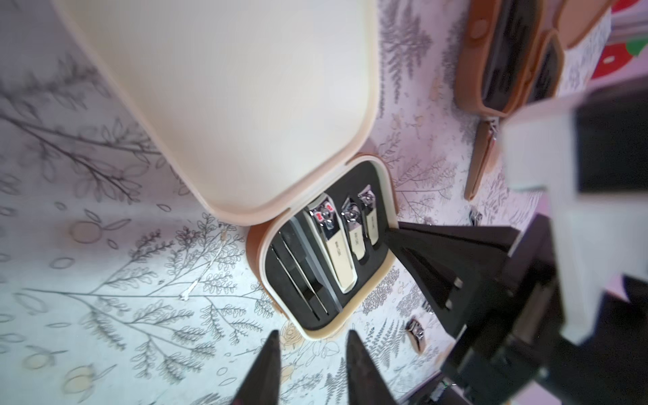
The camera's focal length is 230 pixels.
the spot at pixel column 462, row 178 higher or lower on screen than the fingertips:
higher
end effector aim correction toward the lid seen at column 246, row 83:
2.7 centimeters left and 8.9 centimeters up
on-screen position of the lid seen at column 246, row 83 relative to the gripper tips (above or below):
above
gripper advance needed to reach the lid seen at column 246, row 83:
3.7 centimeters
